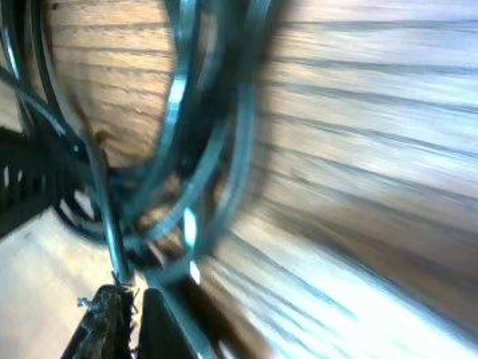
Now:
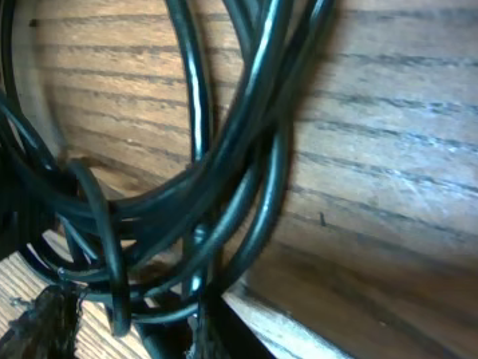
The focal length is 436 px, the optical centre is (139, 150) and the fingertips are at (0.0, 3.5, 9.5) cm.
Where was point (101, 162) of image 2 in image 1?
[117, 131]
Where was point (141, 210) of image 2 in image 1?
[134, 177]
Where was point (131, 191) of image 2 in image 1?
[137, 157]
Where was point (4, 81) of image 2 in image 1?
[33, 60]
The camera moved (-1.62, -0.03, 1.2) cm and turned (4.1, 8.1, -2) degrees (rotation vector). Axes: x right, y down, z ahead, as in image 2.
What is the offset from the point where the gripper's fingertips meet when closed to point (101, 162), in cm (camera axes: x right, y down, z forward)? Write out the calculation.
Match in image 1: (117, 131)
Lens distortion: small
With the camera's turn undone = (117, 131) rotated by (-4.1, -8.1, 2) degrees = (55, 160)
Parallax in x = 55 − 101 = -46 px
Pixels from centre = 55 − 139 = -84 px
Depth = (focal length × move right − pixels from centre × move ahead) ÷ parallax = (436 × (-1.62) − (-84) × 1.2) ÷ (-46) = (-706.32 − (-100.8)) ÷ (-46) = -605.52 ÷ (-46) = 13.2 cm
Right of the camera = (x − centre x) × depth ÷ focal length = (101 − 139) × 13.2 ÷ 436 = -1.2 cm
Down from the camera = (y − centre y) × depth ÷ focal length = (162 − 150) × 13.2 ÷ 436 = 0.4 cm
From the fingertips = (right, down, depth) − fingertips = (-1.2, 0.4, 13.2) − (0.0, 3.5, 9.5) = (-1.2, -3.1, 3.7) cm
Would closing now pinch that exact spot? no
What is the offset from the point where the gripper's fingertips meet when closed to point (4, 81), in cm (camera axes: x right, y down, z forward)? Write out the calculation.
Match in image 1: (33, 60)
Lens distortion: small
With the camera's turn undone = (33, 60) rotated by (-4.1, -8.1, 2) degrees = (-30, 84)
Parallax in x = -30 − 4 = -34 px
Pixels from centre = -30 − 139 = -169 px
Depth = (focal length × move right − pixels from centre × move ahead) ÷ parallax = (436 × (-1.62) − (-169) × 1.2) ÷ (-34) = (-706.32 − (-202.8)) ÷ (-34) = -503.52 ÷ (-34) = 14.8 cm
Right of the camera = (x − centre x) × depth ÷ focal length = (4 − 139) × 14.8 ÷ 436 = -4.6 cm
Down from the camera = (y − centre y) × depth ÷ focal length = (81 − 150) × 14.8 ÷ 436 = -2.3 cm
From the fingertips = (right, down, depth) − fingertips = (-4.6, -2.3, 14.8) − (0.0, 3.5, 9.5) = (-4.6, -5.8, 5.3) cm
Would closing now pinch that exact spot? no
